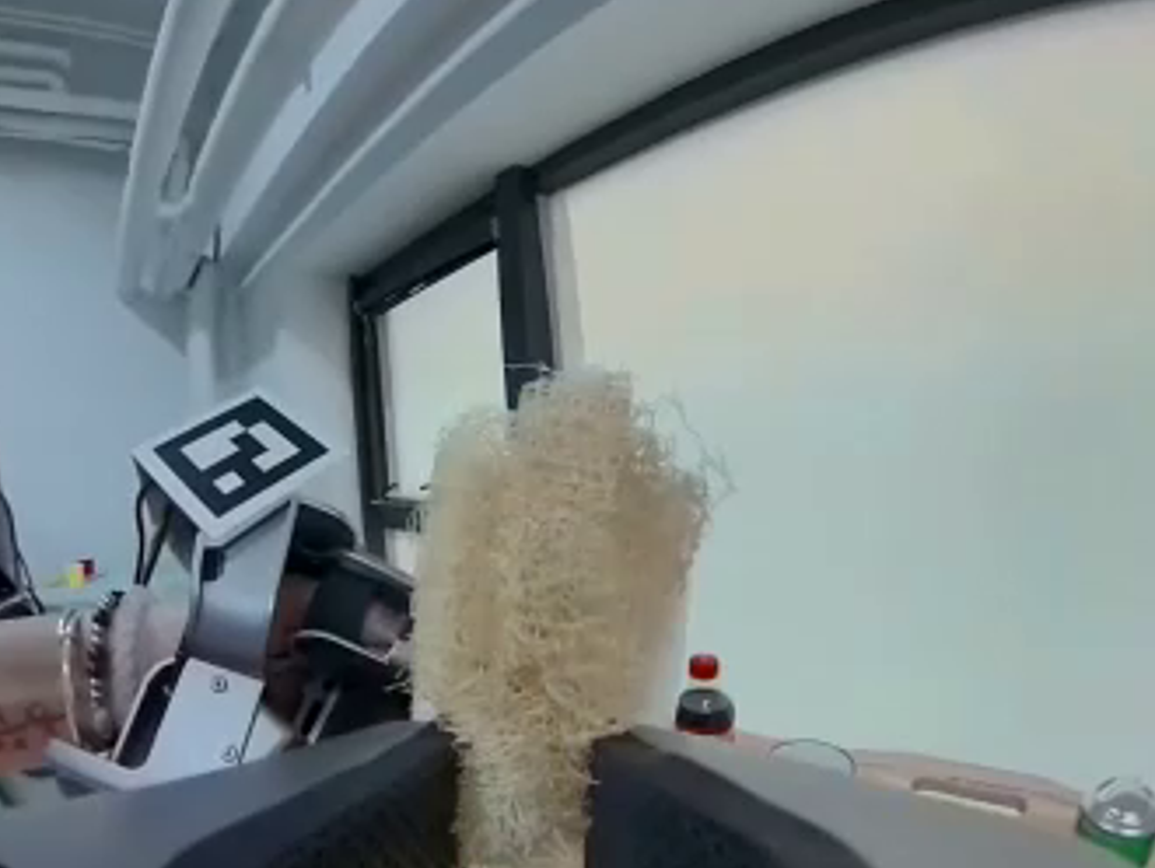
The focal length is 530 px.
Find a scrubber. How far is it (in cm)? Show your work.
Position in the image: (544, 600)
Edges: (415, 594), (671, 653)
Span in the image = sqrt((671 - 415)**2 + (653 - 594)**2) = 263 px
Physical span ~ 5.5 cm
Depth = focal length * physical span / span in the image = 530 * 5.5 / 263 = 11.1 cm
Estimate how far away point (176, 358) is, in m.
2.156
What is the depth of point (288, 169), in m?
1.401
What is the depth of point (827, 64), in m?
0.712
